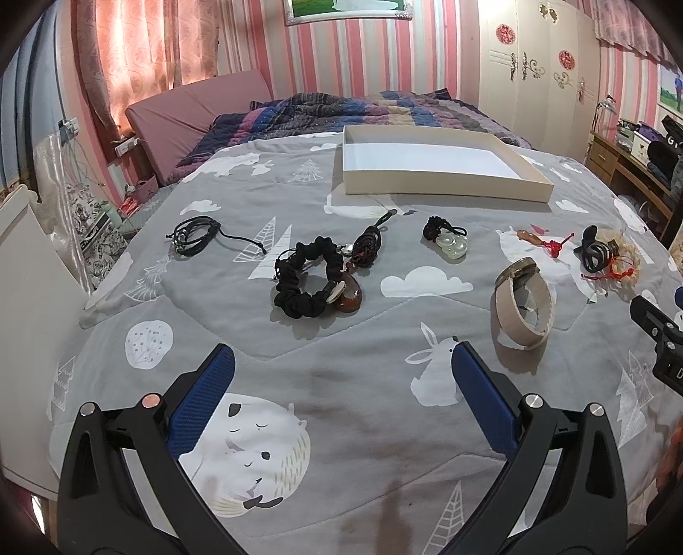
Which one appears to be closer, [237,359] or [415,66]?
[237,359]

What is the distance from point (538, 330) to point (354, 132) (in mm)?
471

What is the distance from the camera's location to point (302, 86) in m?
2.442

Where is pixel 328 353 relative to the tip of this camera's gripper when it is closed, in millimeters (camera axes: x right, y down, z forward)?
(-9, 23, 51)

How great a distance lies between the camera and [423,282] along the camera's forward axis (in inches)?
8.74

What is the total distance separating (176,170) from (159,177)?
0.384 ft

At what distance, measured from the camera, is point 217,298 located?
221 millimetres

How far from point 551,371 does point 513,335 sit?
0.159 feet

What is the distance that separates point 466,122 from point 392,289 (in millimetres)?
1684

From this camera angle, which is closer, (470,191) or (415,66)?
(470,191)

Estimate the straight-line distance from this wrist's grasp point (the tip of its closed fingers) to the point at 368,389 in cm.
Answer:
5.4

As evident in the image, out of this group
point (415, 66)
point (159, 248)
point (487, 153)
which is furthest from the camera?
point (415, 66)

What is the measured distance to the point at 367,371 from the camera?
0.170 m

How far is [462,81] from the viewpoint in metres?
2.103

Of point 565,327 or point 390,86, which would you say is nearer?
point 565,327

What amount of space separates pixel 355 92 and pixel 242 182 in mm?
2808

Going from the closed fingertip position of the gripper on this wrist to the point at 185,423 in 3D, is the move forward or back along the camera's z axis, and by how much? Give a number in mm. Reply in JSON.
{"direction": "back", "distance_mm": 68}

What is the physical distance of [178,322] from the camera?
20.5 centimetres

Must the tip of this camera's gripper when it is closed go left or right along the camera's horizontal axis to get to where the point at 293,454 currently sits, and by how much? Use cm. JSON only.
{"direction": "left", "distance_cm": 2.9}

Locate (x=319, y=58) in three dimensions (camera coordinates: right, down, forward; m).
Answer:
(-0.237, -2.336, 2.184)

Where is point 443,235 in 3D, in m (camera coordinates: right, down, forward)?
(0.104, -0.038, 0.254)

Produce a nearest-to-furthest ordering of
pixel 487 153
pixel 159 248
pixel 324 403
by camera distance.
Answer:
pixel 324 403 < pixel 159 248 < pixel 487 153

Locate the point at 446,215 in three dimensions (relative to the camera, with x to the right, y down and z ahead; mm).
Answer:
(124, -67, 290)

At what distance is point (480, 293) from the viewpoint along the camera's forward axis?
0.208 meters

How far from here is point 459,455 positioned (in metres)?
0.119

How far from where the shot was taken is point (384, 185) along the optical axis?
321mm

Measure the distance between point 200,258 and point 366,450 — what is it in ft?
0.815
